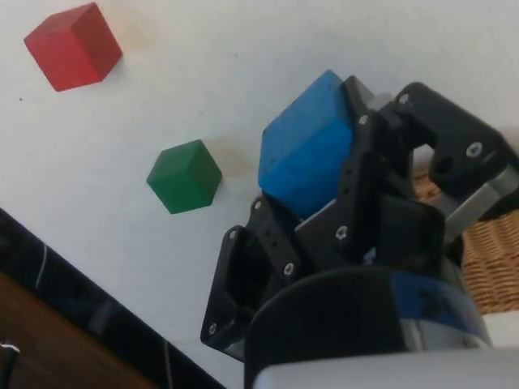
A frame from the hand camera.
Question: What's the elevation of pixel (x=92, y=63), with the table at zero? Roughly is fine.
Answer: About 47mm

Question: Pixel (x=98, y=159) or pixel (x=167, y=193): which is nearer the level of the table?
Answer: Pixel (x=98, y=159)

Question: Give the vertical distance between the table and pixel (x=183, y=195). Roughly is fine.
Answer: About 51mm

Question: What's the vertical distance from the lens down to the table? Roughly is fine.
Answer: About 389mm

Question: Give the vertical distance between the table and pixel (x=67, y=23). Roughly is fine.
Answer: About 38mm

